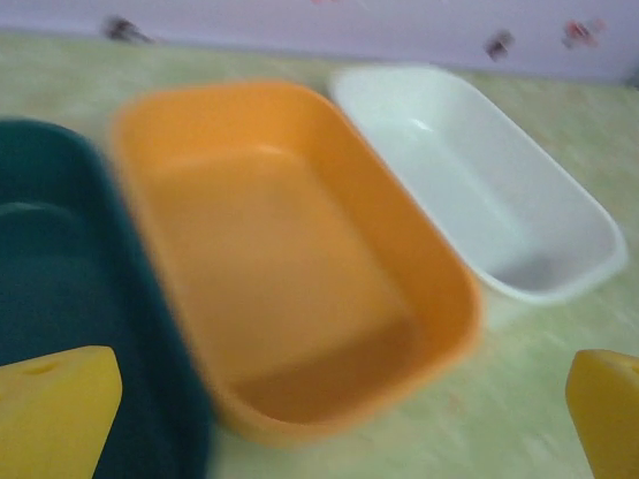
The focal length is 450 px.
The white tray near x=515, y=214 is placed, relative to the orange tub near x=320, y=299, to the right in this shot.
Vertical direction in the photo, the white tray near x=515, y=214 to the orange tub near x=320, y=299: down.
